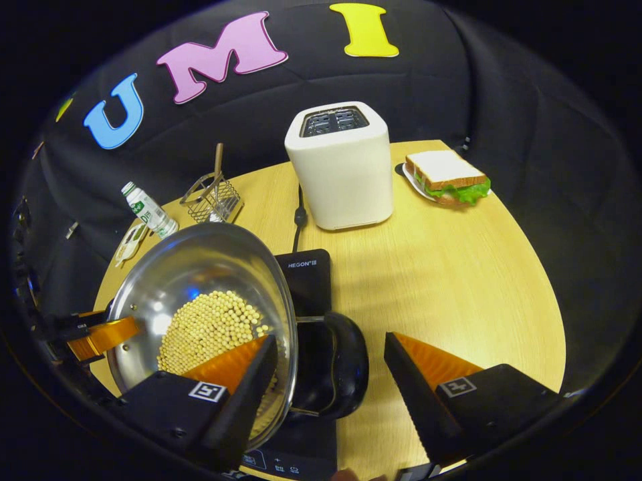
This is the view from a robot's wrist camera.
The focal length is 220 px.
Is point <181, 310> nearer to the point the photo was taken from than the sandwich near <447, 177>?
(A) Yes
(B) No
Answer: A
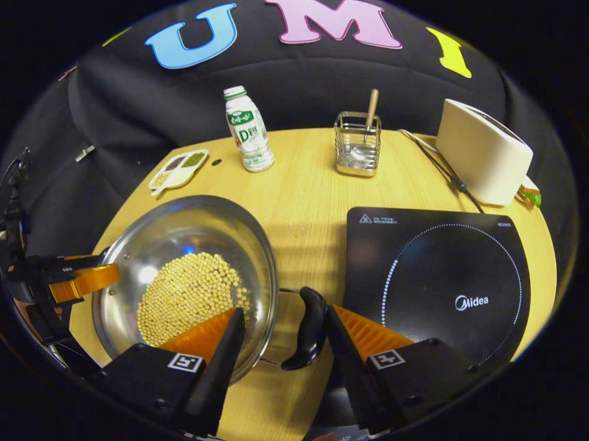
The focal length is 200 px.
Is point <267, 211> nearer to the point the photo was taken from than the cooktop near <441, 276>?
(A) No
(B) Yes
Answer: A
